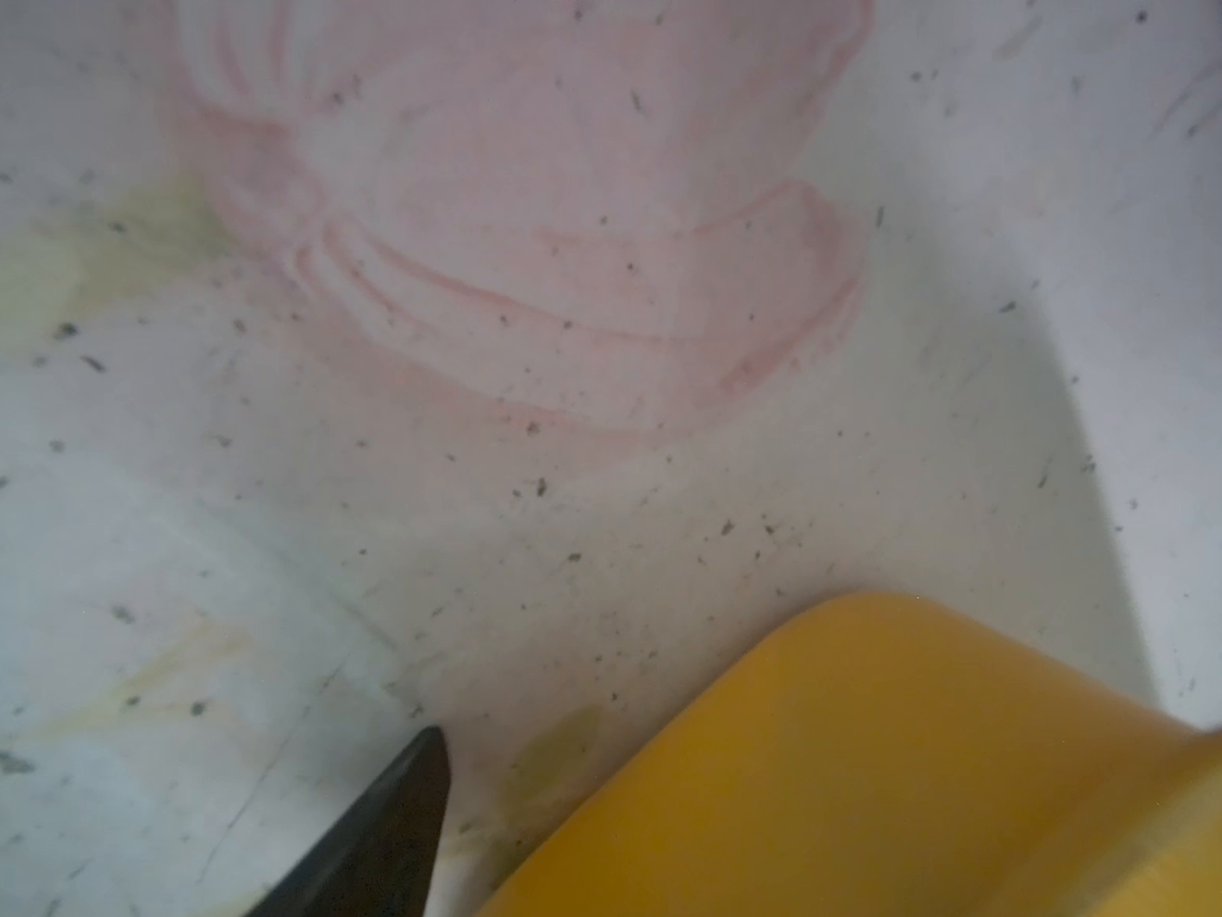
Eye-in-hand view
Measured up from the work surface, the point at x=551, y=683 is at 0 centimetres.
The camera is 9 centimetres above the work surface.
